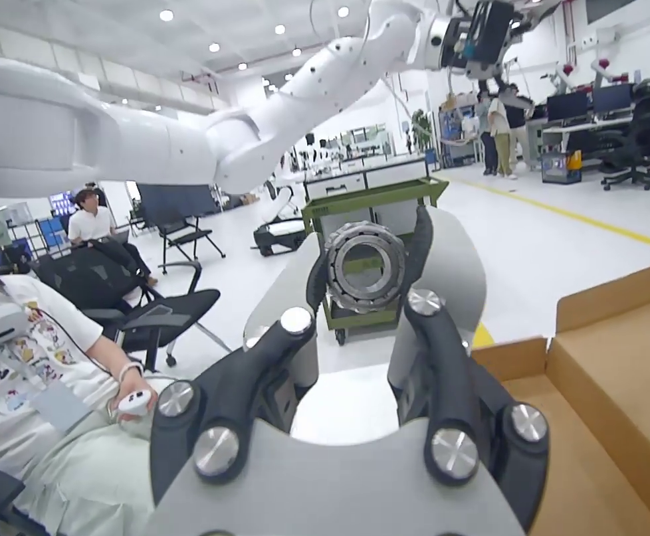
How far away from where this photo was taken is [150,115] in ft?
1.277

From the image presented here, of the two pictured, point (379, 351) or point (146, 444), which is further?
point (379, 351)

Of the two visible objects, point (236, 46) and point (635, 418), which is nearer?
point (635, 418)

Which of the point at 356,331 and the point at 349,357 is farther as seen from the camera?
the point at 356,331

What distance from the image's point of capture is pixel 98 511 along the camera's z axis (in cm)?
62.9

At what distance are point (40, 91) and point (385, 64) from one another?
1.338 ft

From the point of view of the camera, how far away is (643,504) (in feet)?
0.947

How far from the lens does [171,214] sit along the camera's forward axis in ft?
12.236

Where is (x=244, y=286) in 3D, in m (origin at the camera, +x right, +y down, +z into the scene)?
(-0.756, 0.161, 2.984)

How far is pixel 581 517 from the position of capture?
30.5 centimetres

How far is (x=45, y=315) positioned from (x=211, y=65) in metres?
7.523

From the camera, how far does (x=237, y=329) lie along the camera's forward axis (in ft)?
7.354

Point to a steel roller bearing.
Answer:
(365, 269)

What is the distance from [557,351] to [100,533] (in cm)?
85.5

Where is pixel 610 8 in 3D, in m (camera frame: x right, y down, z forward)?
(5.032, -4.536, 4.426)

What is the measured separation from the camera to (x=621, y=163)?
2.902m

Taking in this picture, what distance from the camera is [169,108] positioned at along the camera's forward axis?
6.491 meters

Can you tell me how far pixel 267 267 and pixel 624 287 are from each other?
122.25 inches
